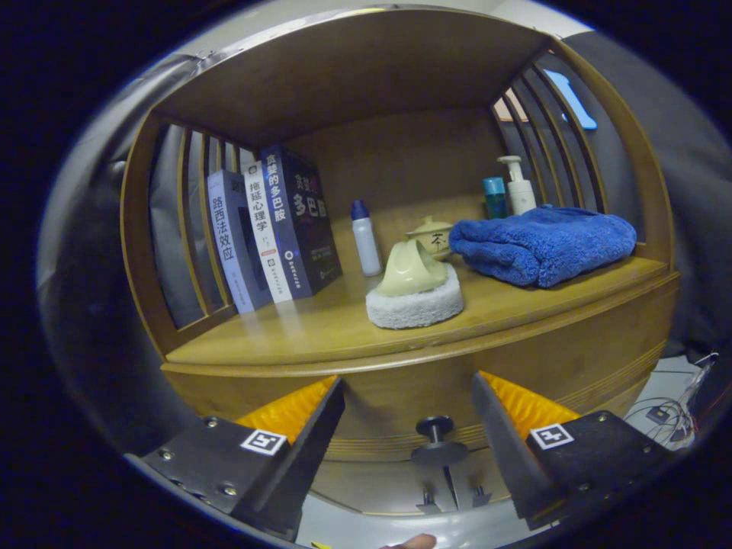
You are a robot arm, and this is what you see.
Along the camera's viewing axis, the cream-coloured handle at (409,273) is 17 cm out.
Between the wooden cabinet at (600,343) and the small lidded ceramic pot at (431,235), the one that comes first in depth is the wooden cabinet.
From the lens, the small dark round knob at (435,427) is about 13 cm away.
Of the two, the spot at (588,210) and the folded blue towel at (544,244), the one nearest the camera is the folded blue towel at (544,244).
